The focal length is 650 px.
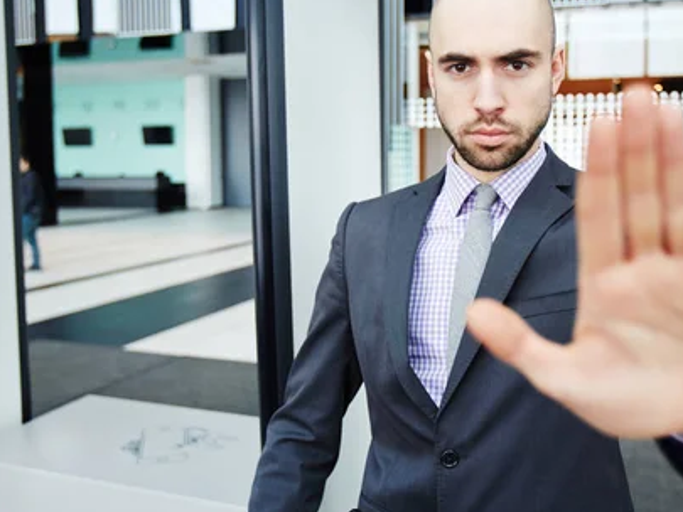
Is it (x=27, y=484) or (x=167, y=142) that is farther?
(x=167, y=142)

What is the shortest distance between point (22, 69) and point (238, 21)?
36.9ft

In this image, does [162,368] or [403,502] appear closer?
[403,502]

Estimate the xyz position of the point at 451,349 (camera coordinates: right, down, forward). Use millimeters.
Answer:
(192, 162, 1122)

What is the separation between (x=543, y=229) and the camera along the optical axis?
1.07 metres

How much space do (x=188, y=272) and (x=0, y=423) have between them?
7.01 metres

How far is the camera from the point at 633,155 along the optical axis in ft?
1.69

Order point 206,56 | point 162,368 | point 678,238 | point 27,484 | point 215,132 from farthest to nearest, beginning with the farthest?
point 215,132 > point 206,56 > point 162,368 > point 27,484 > point 678,238

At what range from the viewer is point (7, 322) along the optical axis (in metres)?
2.85

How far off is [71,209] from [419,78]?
1666 centimetres

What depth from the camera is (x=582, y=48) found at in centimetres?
976

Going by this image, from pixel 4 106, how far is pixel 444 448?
246 centimetres

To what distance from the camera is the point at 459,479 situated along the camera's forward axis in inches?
43.5

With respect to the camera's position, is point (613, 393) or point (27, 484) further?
point (27, 484)

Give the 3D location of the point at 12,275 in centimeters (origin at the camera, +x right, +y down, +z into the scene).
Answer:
(-139, 8, 287)

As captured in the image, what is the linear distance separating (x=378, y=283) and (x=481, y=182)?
0.88 feet

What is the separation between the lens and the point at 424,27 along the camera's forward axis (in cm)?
1037

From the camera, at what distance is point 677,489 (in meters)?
3.35

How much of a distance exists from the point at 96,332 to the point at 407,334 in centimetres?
614

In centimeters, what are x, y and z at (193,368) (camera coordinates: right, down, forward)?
(-123, 93, 558)

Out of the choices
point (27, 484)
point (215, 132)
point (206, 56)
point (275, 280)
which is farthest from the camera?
point (215, 132)

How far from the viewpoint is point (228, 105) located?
23056 mm

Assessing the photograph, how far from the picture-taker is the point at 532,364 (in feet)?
1.95
